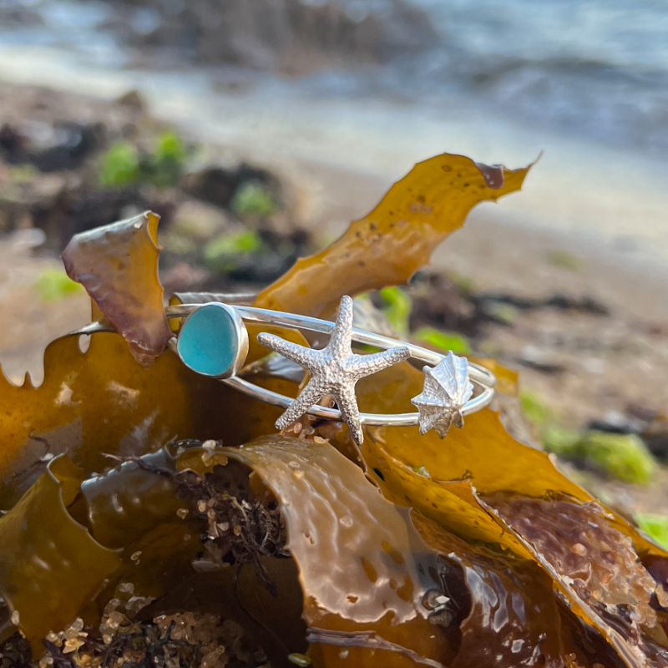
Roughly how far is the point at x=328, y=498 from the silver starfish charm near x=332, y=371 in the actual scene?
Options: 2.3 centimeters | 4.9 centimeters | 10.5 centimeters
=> 2.3 centimeters
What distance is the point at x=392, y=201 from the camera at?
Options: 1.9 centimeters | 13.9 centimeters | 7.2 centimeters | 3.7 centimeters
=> 13.9 centimeters
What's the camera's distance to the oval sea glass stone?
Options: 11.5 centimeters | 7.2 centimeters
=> 11.5 centimeters
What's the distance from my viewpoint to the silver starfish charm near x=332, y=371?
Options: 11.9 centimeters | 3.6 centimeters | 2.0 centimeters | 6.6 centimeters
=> 11.9 centimeters
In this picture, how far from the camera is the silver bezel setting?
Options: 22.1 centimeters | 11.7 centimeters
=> 11.7 centimeters
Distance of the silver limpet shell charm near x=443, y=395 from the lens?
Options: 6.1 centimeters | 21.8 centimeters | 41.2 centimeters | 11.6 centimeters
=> 11.6 centimeters
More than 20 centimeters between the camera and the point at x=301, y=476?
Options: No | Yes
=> No
